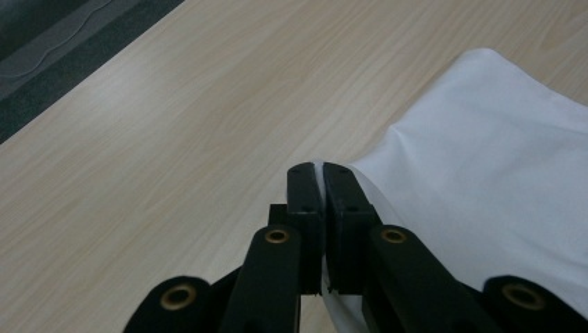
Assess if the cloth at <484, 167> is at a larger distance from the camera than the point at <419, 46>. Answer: No
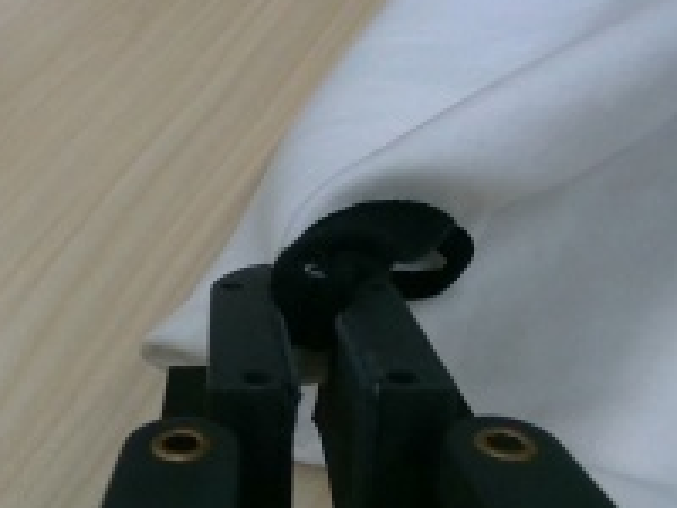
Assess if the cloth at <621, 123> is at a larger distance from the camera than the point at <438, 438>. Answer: Yes
